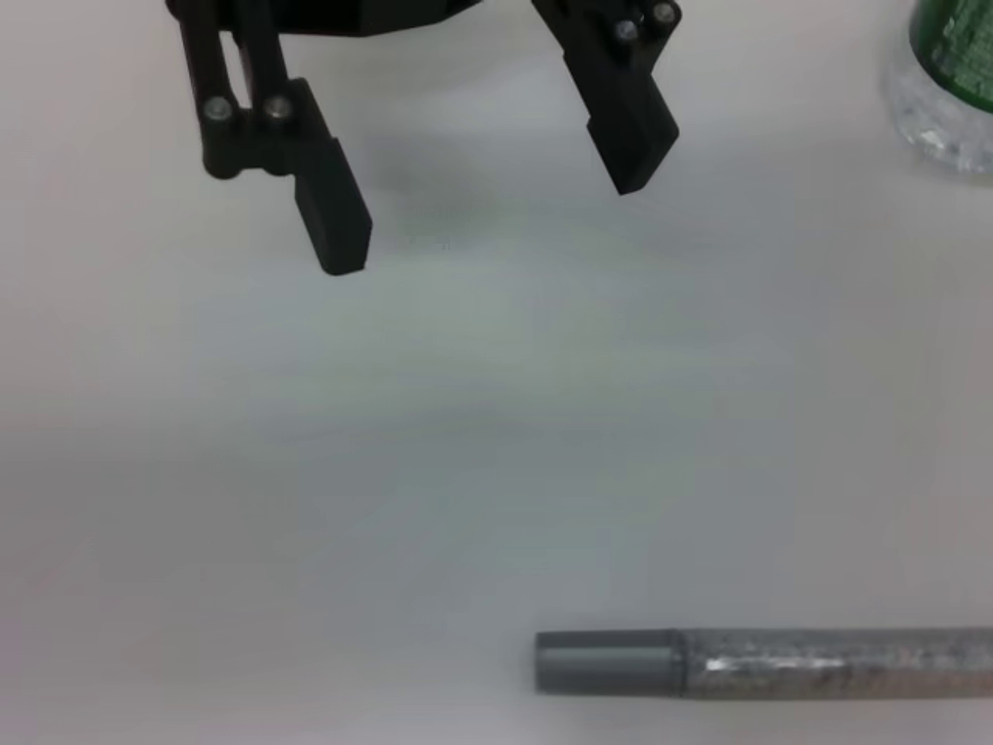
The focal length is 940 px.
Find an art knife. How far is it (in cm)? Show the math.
Location: (776, 663)
Edges: (763, 628), (763, 698)
Span in the image = 698 - 628 = 70 px
Physical span ~ 1.5 cm
Depth = focal length * physical span / span in the image = 940 * 1.5 / 70 = 20.1 cm
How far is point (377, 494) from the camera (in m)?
0.237
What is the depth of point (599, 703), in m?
0.213
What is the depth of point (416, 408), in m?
0.248
